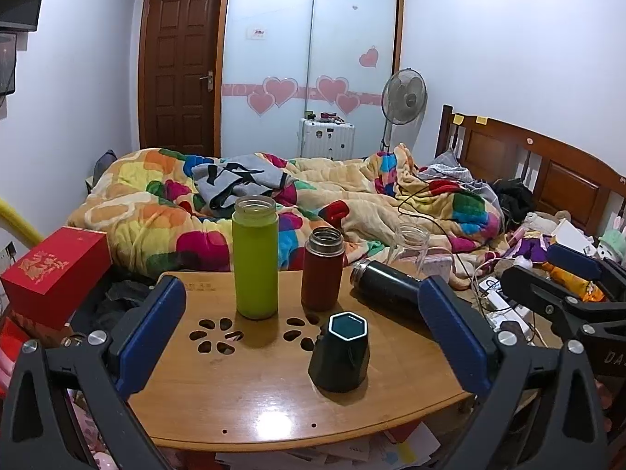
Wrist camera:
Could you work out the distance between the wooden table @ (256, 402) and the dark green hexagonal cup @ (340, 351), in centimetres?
11.9
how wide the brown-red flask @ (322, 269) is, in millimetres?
58
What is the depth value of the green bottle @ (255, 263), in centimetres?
36.3
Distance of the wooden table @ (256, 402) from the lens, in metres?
0.264
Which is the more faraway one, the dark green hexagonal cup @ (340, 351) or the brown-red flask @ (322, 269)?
brown-red flask
